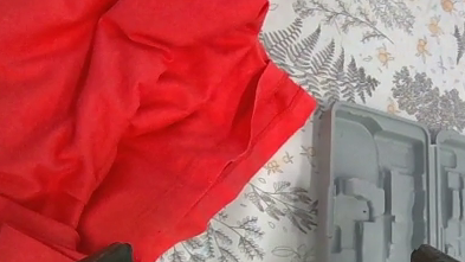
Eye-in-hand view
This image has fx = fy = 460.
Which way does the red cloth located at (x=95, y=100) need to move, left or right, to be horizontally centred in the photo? Right
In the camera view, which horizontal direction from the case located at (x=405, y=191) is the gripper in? Left
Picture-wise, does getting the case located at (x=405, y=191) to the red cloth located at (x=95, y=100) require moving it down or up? Up
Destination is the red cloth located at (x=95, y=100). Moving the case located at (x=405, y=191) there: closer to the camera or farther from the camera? Closer
